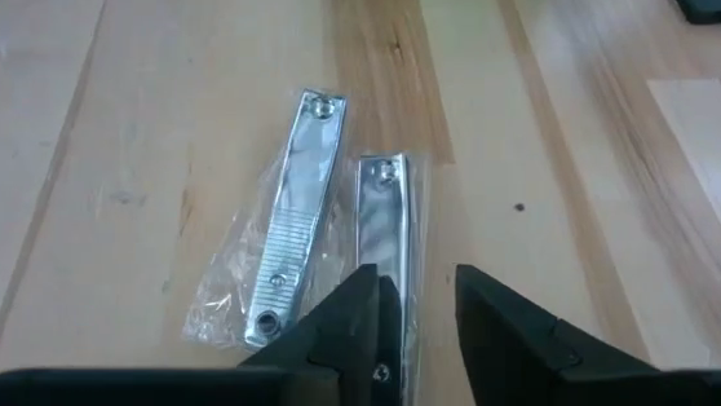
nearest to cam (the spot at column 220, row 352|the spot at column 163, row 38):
the spot at column 220, row 352
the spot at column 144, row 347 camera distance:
11.3 centimeters
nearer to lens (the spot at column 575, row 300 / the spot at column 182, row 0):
the spot at column 575, row 300
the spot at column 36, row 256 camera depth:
12.5 centimeters
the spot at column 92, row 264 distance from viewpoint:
12.4 centimeters
